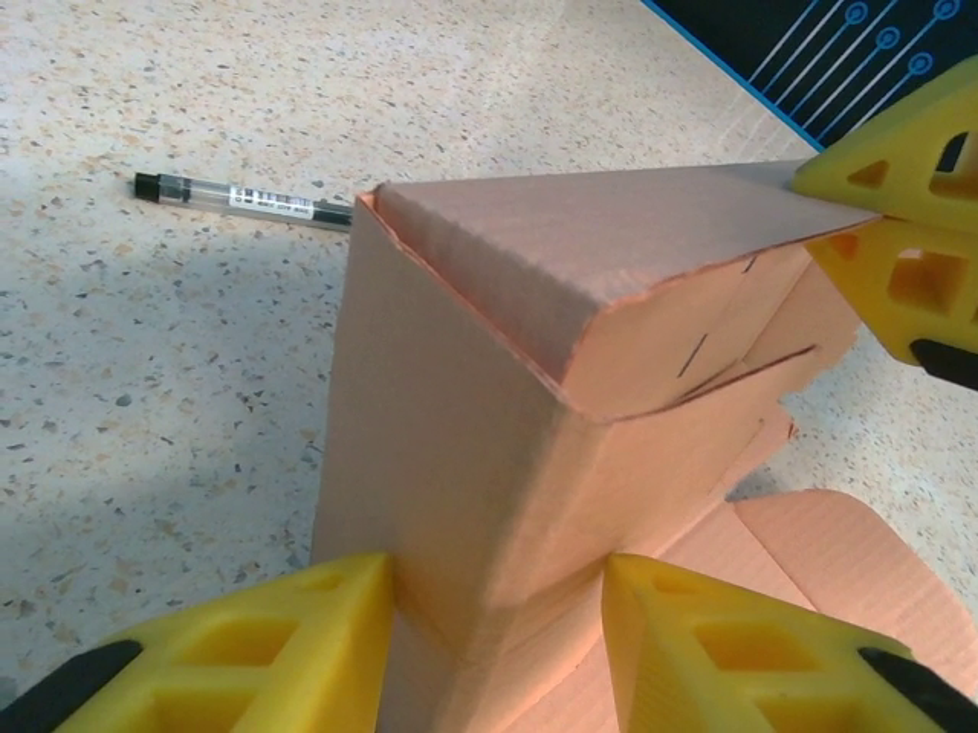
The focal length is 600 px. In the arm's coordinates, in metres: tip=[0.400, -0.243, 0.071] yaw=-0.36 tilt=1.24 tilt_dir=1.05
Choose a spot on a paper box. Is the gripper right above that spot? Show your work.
Paper box: pixel (572, 350)
Where the gripper would land: (497, 584)
Offset right in the image ≈ -0.015 m (as if seen from straight overhead; perspective puts the point's pixel right of the landing spot)
Offset up in the image ≈ 0.003 m
Image right, in the arm's axes = (cos(yaw), sin(yaw)) = (cos(-0.36), sin(-0.36)) = (0.936, -0.352)
Image up, in the arm's axes = (-sin(yaw), cos(yaw)) = (0.352, 0.936)
Move = offset right * image right + offset up * image up = -0.015 * (0.936, -0.352) + 0.003 * (0.352, 0.936) = (-0.013, 0.008) m
Target = tip + move = (0.400, -0.243) + (-0.013, 0.008) = (0.387, -0.235) m
Distance to move = sqrt((-0.013)^2 + 0.008^2) = 0.015 m
Lined up (within 0.02 m)? 0.015 < 0.02, so yes
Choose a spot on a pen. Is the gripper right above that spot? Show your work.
Pen: pixel (161, 190)
Where the gripper would land: (497, 584)
Offset right in the image ≈ -0.091 m
Offset up in the image ≈ 0.120 m
Image right, in the arm's axes = (cos(yaw), sin(yaw)) = (cos(-0.36), sin(-0.36)) = (0.936, -0.352)
Image up, in the arm's axes = (-sin(yaw), cos(yaw)) = (0.352, 0.936)
Move = offset right * image right + offset up * image up = -0.091 * (0.936, -0.352) + 0.120 * (0.352, 0.936) = (-0.043, 0.144) m
Target = tip + move = (0.400, -0.243) + (-0.043, 0.144) = (0.357, -0.099) m
Distance to move = sqrt((-0.043)^2 + 0.144^2) = 0.150 m
Lined up (within 0.02 m)? 0.150 >= 0.02, so no
